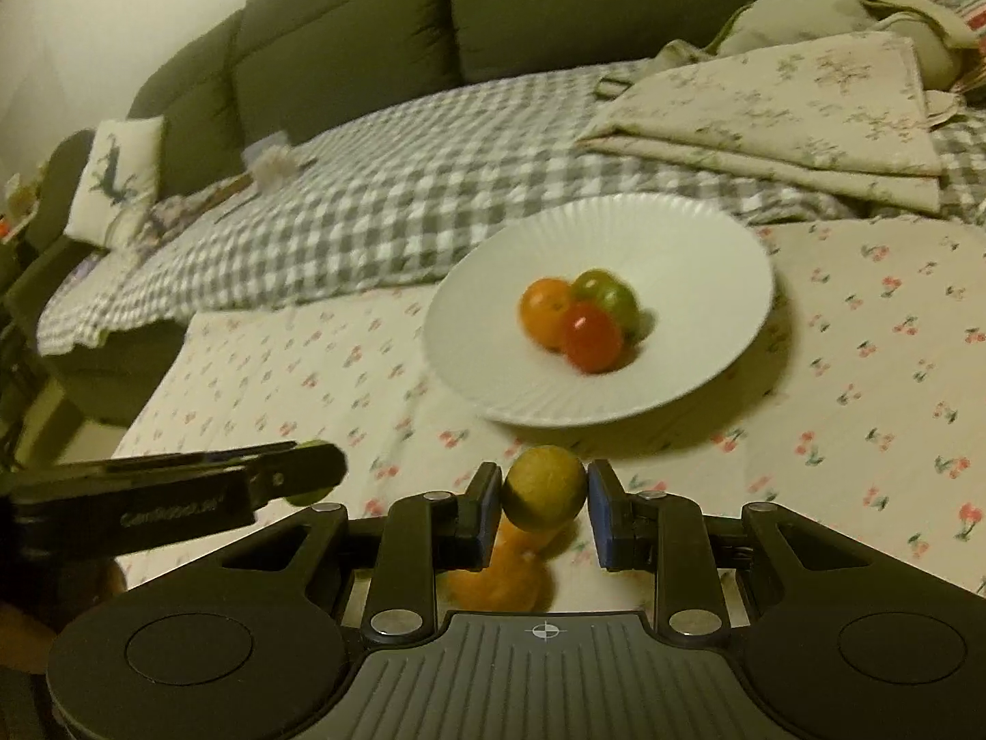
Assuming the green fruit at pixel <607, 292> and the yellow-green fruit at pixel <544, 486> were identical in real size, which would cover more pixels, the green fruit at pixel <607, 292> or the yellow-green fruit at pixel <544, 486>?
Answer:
the yellow-green fruit
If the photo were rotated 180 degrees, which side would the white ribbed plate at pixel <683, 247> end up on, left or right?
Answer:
left
